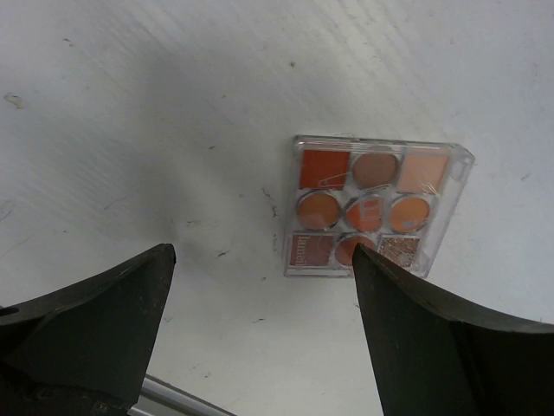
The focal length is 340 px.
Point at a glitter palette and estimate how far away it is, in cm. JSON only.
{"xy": [385, 195], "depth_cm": 14.8}
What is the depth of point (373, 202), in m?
0.149
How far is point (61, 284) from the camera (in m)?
0.168
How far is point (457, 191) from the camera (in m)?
0.151
